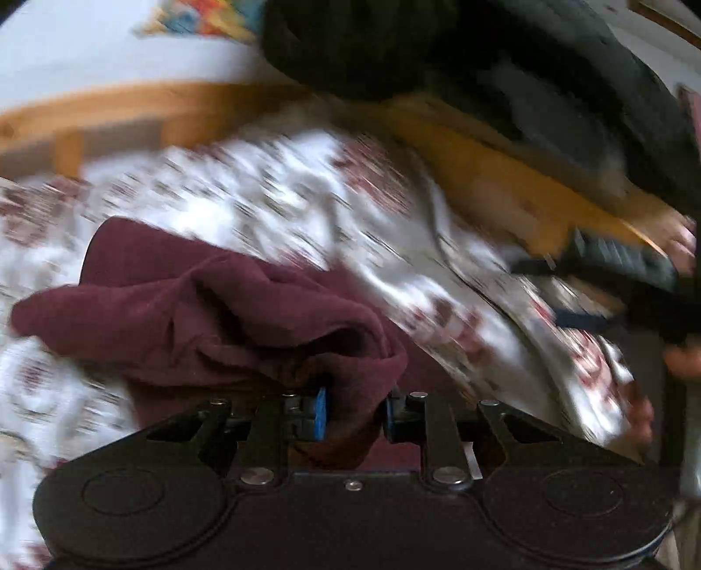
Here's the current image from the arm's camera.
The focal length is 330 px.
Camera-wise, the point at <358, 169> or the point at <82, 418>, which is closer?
the point at <82, 418>
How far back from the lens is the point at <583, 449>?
~2.4 in
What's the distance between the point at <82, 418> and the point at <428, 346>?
~13.0 in
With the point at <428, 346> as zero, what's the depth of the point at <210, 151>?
~4.0 in
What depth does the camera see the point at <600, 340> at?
~12.2 in
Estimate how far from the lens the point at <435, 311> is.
~13.8 in
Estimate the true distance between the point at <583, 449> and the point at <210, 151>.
~21.2 in
